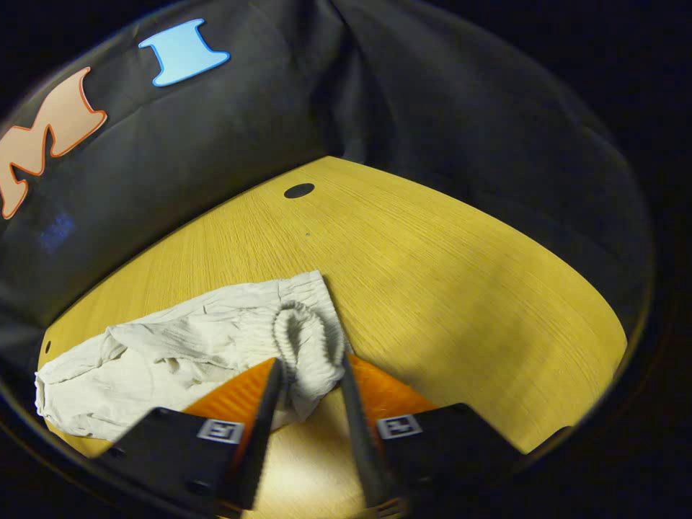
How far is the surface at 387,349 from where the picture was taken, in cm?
14.5 centimeters

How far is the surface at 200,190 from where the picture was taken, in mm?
410 millimeters

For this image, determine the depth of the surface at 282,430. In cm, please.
10.3 centimeters

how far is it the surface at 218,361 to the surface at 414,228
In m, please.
0.239 meters

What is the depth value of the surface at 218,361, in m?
0.134 meters

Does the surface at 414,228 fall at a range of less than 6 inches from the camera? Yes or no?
no

